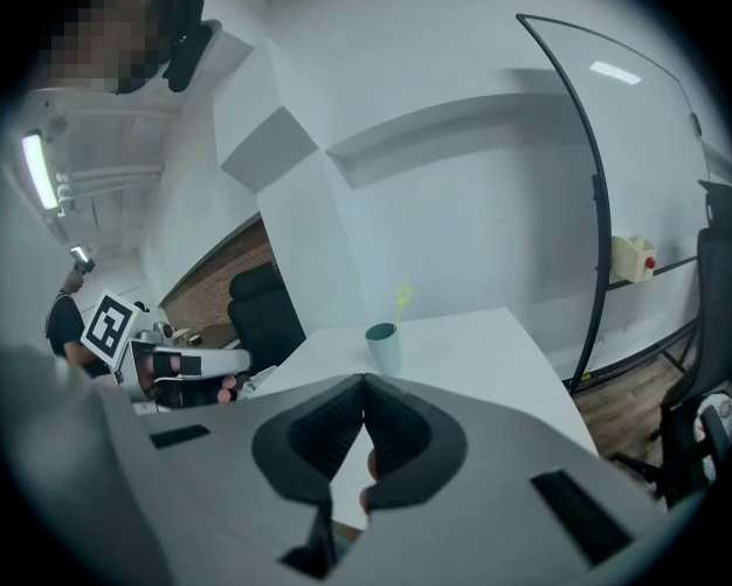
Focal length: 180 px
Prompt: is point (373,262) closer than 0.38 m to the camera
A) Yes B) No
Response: B

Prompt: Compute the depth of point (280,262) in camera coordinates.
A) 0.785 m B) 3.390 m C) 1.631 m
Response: A

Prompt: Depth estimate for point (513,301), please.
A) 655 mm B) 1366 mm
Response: A

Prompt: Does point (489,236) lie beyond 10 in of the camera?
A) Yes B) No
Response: A

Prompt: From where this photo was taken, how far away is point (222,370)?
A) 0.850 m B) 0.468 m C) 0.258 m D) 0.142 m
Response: D

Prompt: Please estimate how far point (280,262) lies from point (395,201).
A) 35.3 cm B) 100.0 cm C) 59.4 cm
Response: C

